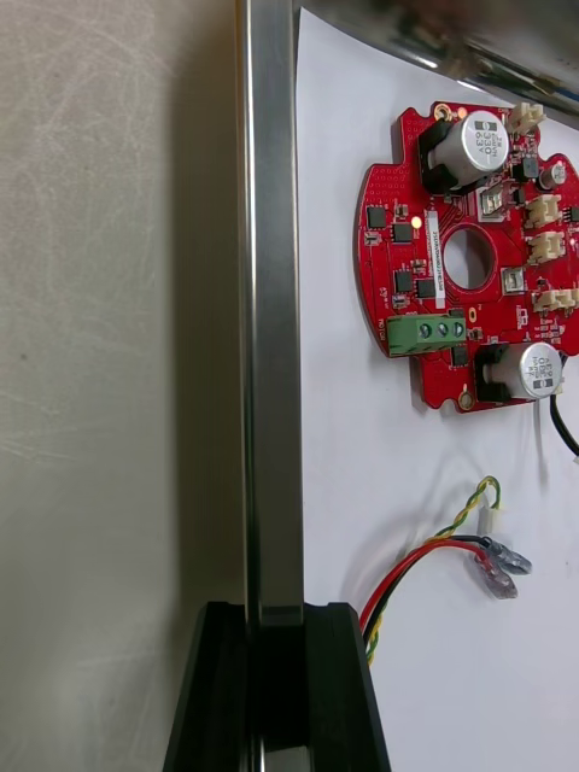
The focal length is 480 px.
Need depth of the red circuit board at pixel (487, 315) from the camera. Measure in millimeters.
Measured from the camera, the red circuit board at pixel (487, 315) is 145 millimeters away.
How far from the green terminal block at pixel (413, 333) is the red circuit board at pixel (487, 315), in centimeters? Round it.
Between the red circuit board at pixel (487, 315) and the green terminal block at pixel (413, 333), the distance is 3 centimeters.
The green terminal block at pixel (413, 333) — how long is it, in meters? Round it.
From one end to the other, the green terminal block at pixel (413, 333) is roughly 0.02 meters.
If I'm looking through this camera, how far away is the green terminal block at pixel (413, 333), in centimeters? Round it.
Looking through the camera, the green terminal block at pixel (413, 333) is about 13 centimeters away.
